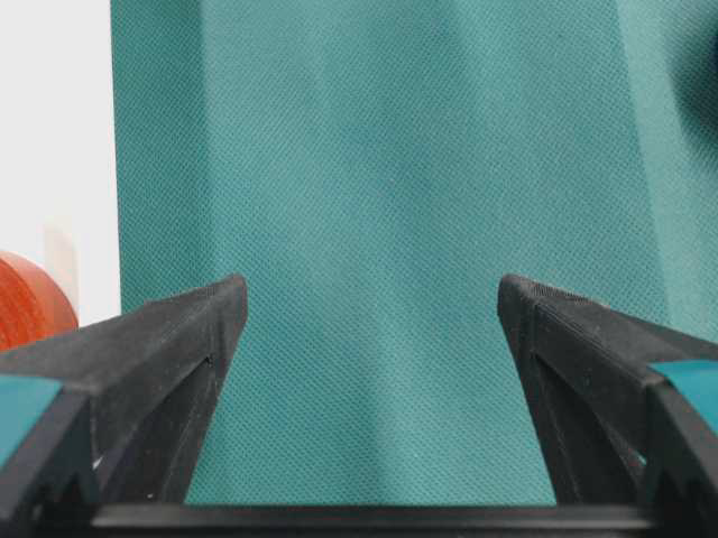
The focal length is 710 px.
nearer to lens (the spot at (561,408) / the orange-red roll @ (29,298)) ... The spot at (561,408)
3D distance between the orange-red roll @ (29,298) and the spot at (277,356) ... 73 millimetres
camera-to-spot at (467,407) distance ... 205 millimetres
